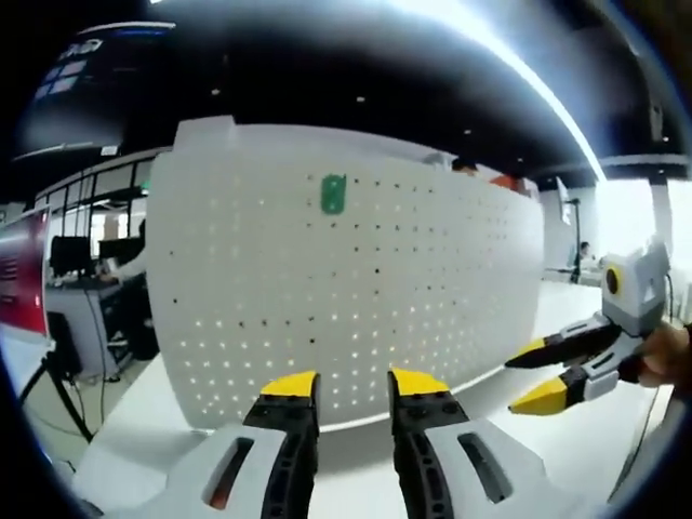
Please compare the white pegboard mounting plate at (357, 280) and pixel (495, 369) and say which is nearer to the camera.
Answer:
The white pegboard mounting plate at (357, 280) is nearer the lens.
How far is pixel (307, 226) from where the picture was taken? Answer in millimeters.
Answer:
Somewhere near 235 mm.
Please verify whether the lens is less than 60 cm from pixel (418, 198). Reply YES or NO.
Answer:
YES
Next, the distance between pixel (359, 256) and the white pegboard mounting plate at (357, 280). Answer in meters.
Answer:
Approximately 0.027 m.
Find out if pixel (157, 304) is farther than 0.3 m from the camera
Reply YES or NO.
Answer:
NO
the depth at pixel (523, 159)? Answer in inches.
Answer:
Looks like 114.5 in.
